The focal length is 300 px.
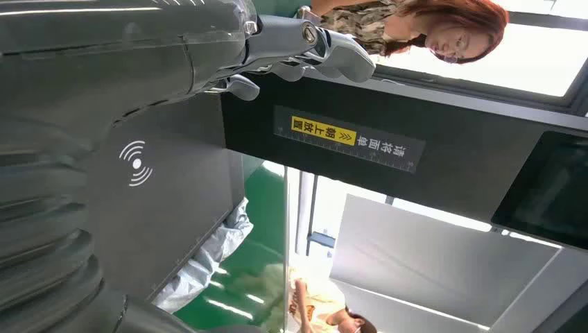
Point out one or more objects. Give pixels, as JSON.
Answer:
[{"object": "yellow label", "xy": [324, 131]}]

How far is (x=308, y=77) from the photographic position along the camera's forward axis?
0.359 m
